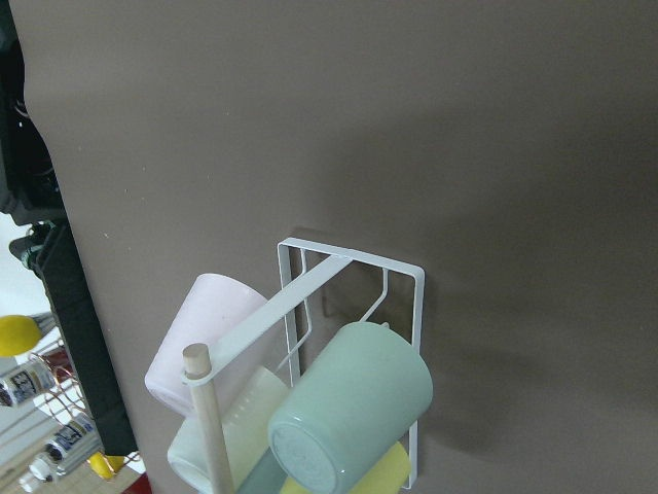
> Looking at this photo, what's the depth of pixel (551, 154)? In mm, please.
approx. 285 millimeters
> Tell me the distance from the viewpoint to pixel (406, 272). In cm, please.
approx. 35.5 centimeters
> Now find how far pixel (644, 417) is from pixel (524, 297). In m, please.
approx. 0.108 meters
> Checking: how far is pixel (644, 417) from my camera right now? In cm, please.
approx. 31.4 centimeters
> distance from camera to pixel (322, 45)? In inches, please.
approx. 13.4 inches
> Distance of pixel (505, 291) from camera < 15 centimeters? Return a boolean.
false
